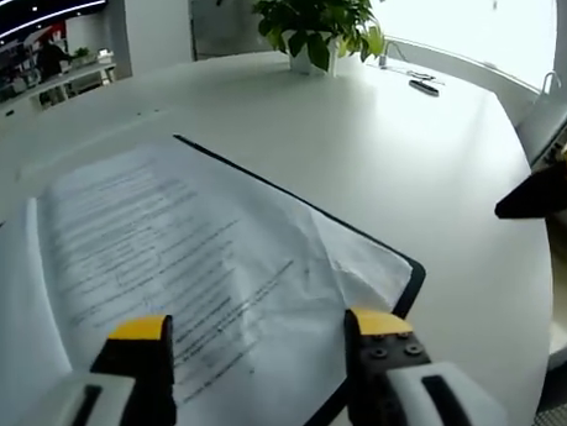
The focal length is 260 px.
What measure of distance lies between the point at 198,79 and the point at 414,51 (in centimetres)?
187.8

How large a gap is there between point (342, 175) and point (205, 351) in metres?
0.195

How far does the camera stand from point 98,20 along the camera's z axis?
3.822 meters

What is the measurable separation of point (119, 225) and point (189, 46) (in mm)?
3032

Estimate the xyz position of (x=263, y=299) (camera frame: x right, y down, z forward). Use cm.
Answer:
(-1.0, 4.6, 13.1)

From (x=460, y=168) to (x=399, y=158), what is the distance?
91 millimetres

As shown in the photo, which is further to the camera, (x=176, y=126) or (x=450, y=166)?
(x=176, y=126)

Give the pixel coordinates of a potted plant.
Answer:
[319,14]

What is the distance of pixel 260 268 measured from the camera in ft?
0.484

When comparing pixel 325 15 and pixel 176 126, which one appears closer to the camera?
pixel 176 126

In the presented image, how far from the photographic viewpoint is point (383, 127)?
1.159 ft

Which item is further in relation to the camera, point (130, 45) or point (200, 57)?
point (200, 57)

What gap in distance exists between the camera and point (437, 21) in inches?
53.01

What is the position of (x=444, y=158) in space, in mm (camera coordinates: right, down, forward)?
(213, -67, 291)

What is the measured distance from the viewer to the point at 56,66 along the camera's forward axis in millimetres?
2390

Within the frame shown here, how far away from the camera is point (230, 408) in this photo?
8.7cm

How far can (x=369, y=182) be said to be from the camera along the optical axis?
0.787 feet

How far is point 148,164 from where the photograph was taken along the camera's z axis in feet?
0.782
